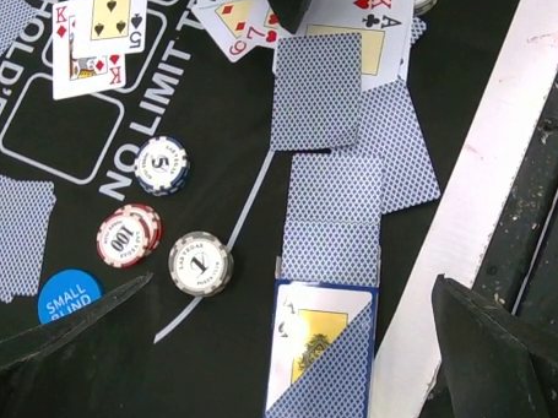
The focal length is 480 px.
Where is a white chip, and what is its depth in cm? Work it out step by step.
Position in the image: (200, 262)
Edges: (176, 241), (223, 288)
Apparent span = sqrt((223 - 176)**2 + (288 - 241)**2) = 66 px
Physical span ~ 4.6 cm
Depth = focal length * physical span / apparent span = 480 * 4.6 / 66 = 33.5 cm
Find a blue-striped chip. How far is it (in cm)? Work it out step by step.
Position in the image: (162, 164)
Edges: (141, 186), (182, 146)
Apparent span = sqrt((182 - 141)**2 + (186 - 146)**2) = 57 px
Physical span ~ 4.1 cm
Depth = focal length * physical span / apparent span = 480 * 4.1 / 57 = 34.5 cm
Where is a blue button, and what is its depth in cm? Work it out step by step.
Position in the image: (70, 296)
Edges: (37, 307), (95, 278)
Apparent span = sqrt((95 - 37)**2 + (307 - 278)**2) = 65 px
Physical span ~ 4.9 cm
Depth = focal length * physical span / apparent span = 480 * 4.9 / 65 = 36.2 cm
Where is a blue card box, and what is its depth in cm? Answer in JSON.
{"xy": [323, 354], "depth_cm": 29.6}
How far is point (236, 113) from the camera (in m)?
0.356
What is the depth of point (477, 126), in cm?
32.8
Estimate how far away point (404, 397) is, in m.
0.305
